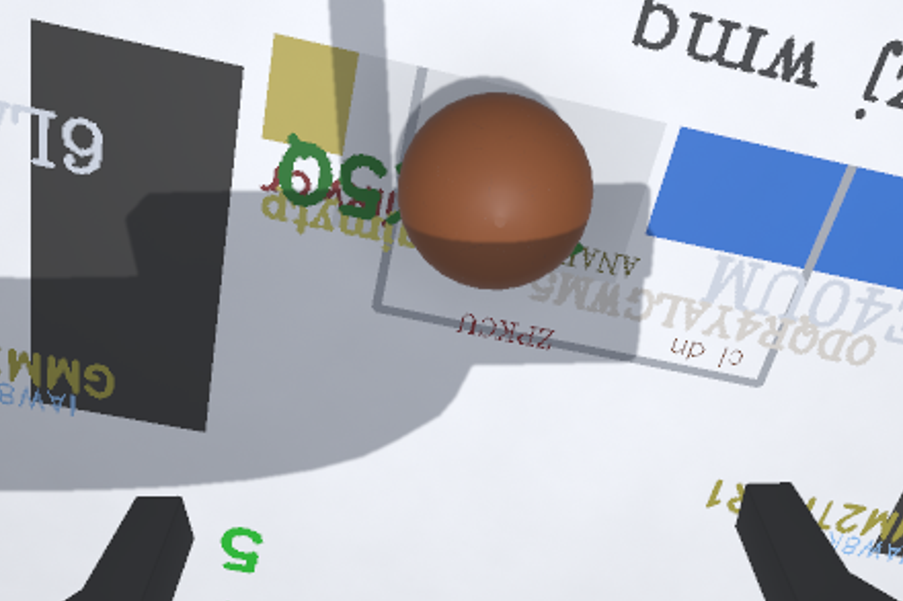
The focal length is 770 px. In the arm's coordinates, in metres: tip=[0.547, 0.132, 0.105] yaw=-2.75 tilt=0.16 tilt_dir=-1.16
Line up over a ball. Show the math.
Ball: pixel (495, 191)
Going straight down, the gripper lands at: (460, 278)
Error right in the picture ≈ 0.011 m
Error up in the picture ≈ 0.032 m
Picture right, in the arm's axes = (cos(yaw), sin(yaw)) = (cos(-2.75), sin(-2.75)) = (-0.924, -0.382)
Picture up, in the arm's axes = (-sin(yaw), cos(yaw)) = (0.382, -0.924)
Move = error right × picture right + error up × picture up = 0.011 × (-0.924, -0.382) + 0.032 × (0.382, -0.924) = (0.002, -0.034) m
Target = tip + move = (0.547, 0.132) + (0.002, -0.034) = (0.549, 0.098) m
Length of the move = √(0.002² + (-0.034)²) = 0.034 m
Lined up to begin with (within 0.02 m)? 0.034 ≥ 0.02, so no
